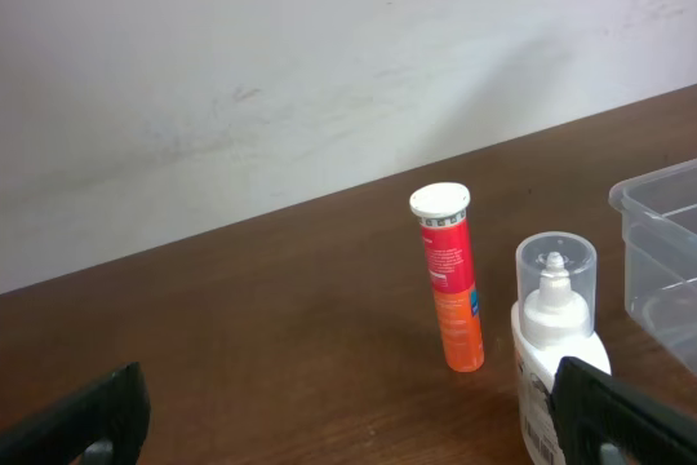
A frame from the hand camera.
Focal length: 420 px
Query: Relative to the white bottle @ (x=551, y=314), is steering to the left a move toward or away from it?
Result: away from
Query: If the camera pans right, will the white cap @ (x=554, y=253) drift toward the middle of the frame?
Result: yes
